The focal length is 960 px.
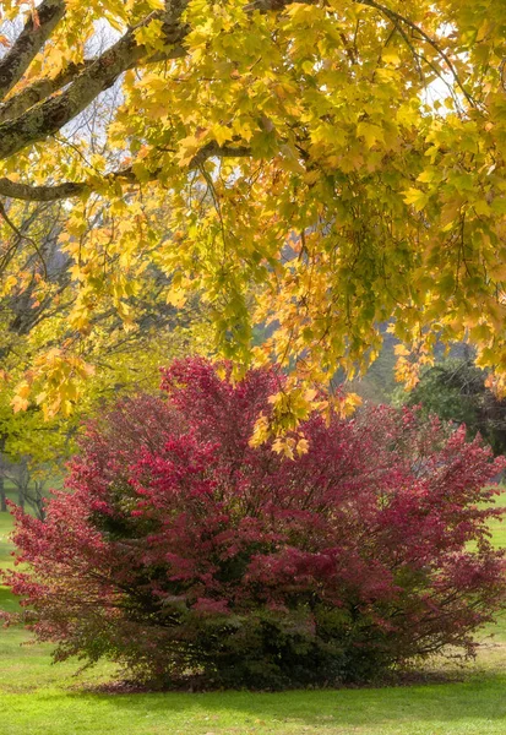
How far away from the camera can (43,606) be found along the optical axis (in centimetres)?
1074

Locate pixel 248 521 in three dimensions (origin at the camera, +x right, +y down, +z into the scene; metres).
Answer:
(-0.05, 1.63, 10.12)

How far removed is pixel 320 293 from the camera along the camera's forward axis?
8.02 m

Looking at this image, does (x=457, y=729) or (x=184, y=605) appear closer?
(x=457, y=729)

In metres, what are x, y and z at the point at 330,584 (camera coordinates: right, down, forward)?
(0.85, 2.39, 10.52)

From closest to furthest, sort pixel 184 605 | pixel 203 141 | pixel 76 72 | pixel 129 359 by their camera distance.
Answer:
pixel 203 141 → pixel 76 72 → pixel 184 605 → pixel 129 359

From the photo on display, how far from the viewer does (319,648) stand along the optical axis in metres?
10.7

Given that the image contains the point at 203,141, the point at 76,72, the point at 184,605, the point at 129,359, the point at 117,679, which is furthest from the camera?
the point at 129,359

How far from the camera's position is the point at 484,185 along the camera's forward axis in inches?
179

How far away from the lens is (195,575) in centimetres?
1010

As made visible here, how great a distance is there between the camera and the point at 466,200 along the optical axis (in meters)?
4.52

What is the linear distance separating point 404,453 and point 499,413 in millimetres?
24666

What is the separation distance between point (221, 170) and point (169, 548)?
4.40 meters

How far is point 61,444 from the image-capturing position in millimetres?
18875

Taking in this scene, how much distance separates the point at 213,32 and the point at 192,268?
115 inches

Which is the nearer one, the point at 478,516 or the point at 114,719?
the point at 114,719

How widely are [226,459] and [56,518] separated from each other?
2065mm

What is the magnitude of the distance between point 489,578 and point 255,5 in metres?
7.87

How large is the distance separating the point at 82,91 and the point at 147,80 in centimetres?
62

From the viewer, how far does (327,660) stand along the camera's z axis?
1092cm

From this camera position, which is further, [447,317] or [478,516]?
[478,516]

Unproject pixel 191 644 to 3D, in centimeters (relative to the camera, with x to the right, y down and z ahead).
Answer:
(-70, 316, 1088)

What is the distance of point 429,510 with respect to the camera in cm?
1130
